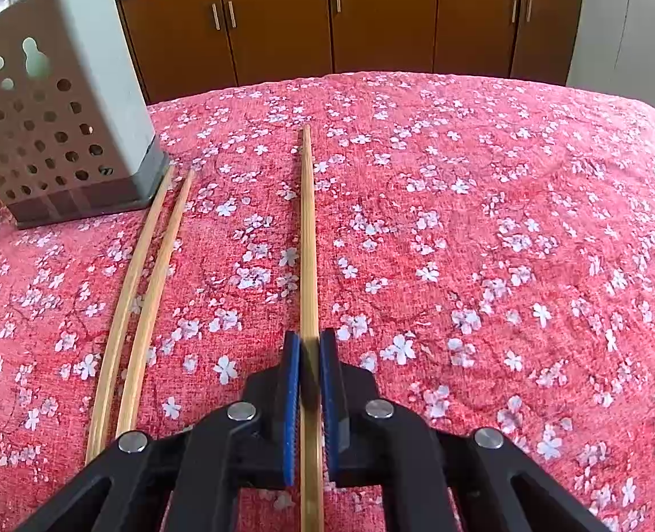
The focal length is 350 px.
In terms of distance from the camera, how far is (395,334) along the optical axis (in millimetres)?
135

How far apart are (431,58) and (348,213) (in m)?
1.396

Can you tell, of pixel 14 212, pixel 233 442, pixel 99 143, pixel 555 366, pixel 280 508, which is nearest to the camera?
pixel 233 442

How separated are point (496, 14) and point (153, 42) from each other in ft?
4.495

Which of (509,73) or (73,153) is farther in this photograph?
(509,73)

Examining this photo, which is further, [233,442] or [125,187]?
[125,187]

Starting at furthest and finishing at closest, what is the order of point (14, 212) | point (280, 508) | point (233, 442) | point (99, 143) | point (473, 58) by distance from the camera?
point (473, 58)
point (14, 212)
point (99, 143)
point (280, 508)
point (233, 442)

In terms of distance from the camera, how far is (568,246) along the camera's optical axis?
0.158 m

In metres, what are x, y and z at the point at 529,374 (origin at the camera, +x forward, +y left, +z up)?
(0.118, -0.080, -0.043)

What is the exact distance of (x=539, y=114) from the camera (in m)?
0.256

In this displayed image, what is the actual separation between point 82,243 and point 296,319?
0.463 feet

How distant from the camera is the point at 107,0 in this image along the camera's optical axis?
120 millimetres

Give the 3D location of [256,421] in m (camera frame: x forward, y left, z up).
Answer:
(0.076, 0.016, -0.037)

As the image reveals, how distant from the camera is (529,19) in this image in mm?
1052

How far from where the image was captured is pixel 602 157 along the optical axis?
22.1cm

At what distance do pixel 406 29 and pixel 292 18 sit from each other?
1.436 ft

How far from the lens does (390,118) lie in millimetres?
242

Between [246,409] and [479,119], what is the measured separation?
0.862 ft

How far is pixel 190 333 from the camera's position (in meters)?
0.138

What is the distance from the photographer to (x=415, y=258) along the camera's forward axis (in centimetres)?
15.9

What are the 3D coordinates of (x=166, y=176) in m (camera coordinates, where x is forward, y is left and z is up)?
(0.198, 0.099, 0.055)

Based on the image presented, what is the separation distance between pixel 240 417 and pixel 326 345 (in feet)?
0.137

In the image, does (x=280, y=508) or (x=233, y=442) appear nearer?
(x=233, y=442)
